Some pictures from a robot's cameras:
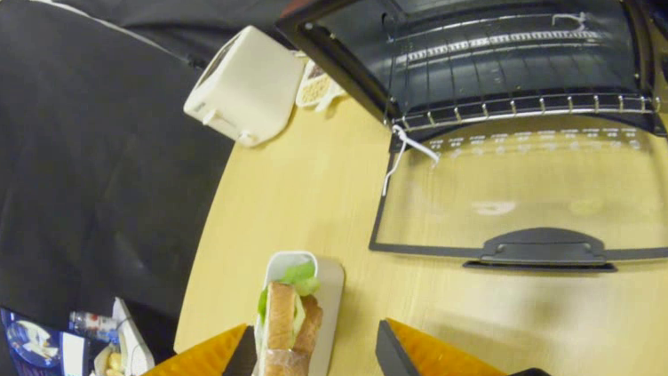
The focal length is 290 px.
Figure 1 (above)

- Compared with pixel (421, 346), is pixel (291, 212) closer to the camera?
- no
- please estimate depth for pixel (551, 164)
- 18.7 cm
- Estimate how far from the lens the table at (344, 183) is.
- 33.5 cm
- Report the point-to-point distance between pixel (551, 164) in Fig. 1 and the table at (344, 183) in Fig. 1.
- 22.7 cm
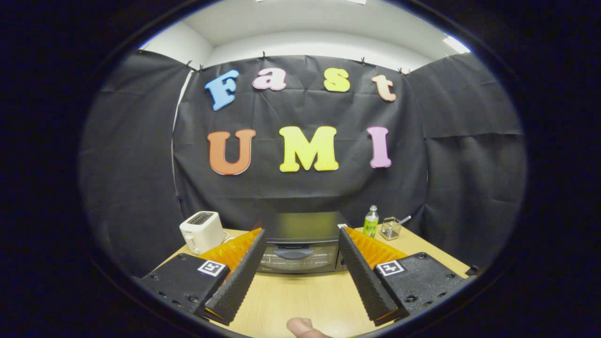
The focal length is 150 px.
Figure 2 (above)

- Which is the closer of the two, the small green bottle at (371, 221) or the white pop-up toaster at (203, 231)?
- the white pop-up toaster
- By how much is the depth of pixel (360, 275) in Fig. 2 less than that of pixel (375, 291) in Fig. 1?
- 17.7 cm
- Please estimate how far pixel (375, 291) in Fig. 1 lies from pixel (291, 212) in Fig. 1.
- 17.5 cm
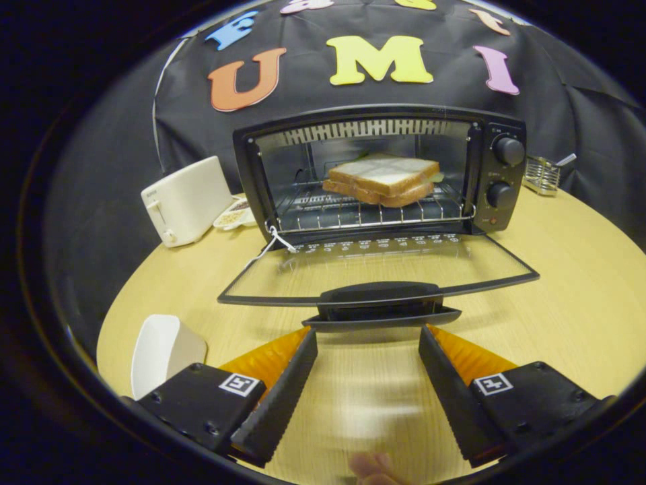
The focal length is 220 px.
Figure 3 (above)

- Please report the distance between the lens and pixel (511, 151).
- 13.7 cm
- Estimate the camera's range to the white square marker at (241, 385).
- 6.4 cm
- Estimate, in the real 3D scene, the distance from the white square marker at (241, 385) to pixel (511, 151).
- 29.1 cm
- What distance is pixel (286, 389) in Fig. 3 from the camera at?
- 7.7 cm
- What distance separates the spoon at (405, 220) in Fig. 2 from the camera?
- 52.2 cm
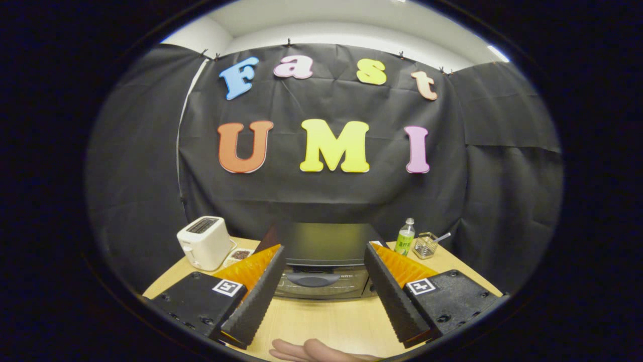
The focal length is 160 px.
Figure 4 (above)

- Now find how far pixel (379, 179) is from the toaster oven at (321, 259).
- 58.6 cm
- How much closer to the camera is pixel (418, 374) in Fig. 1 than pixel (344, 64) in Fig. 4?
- 65.6 cm
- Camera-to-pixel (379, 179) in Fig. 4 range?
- 78.3 cm
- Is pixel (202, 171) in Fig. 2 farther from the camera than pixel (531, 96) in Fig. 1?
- yes
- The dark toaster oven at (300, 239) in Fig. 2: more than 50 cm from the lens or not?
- no
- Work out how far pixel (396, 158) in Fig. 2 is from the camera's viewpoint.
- 89.2 cm
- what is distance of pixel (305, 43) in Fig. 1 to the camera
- 19.2 cm
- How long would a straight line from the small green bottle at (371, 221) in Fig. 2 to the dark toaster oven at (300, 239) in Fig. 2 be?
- 33.4 cm
